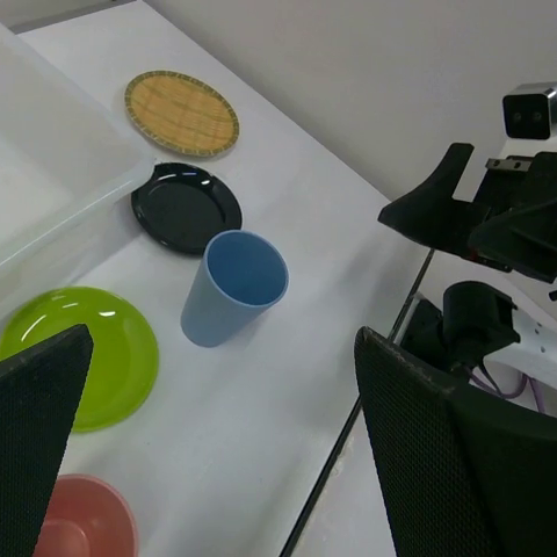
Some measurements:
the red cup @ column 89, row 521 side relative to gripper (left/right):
left
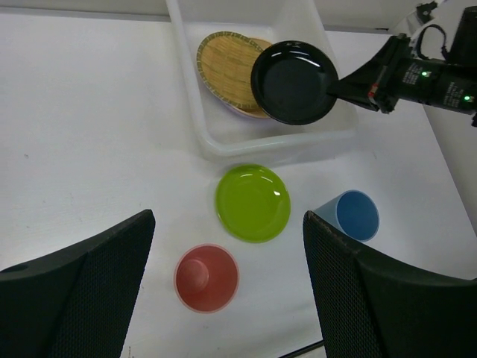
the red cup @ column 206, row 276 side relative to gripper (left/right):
left
